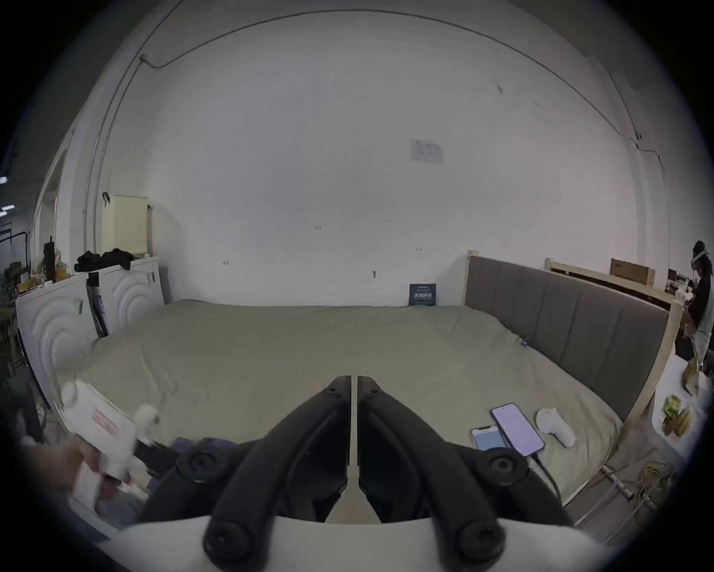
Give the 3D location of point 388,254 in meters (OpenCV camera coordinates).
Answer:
(0.186, -0.193, 1.245)

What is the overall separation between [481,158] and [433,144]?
0.36 metres

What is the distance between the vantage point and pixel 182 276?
1240 mm

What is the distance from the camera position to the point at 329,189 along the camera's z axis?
3.802ft

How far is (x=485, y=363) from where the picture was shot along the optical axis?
57.2 cm

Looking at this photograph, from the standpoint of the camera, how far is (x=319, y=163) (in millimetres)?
1123

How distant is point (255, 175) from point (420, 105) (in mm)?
1185

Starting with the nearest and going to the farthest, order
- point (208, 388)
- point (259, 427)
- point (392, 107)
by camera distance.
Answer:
point (259, 427) < point (208, 388) < point (392, 107)

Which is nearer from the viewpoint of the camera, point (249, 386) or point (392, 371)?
point (249, 386)

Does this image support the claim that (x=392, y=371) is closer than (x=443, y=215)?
Yes

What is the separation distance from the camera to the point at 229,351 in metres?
0.66

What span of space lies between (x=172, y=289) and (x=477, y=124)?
2.62 meters

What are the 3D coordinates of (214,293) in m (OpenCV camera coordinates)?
(-0.998, 0.050, 1.269)

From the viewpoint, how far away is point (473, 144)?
1093 mm

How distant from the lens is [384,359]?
66.0 centimetres

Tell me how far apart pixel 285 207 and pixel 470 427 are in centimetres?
132.8

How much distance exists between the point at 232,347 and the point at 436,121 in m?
1.70

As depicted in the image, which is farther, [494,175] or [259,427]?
[494,175]

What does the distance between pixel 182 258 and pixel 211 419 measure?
139.0 cm

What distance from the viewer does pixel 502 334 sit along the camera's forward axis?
27.76 inches

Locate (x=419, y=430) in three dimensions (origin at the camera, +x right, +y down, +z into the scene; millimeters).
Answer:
(22, 51, 62)

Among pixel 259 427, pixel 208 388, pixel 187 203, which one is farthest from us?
pixel 187 203

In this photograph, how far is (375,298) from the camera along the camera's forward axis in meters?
1.30
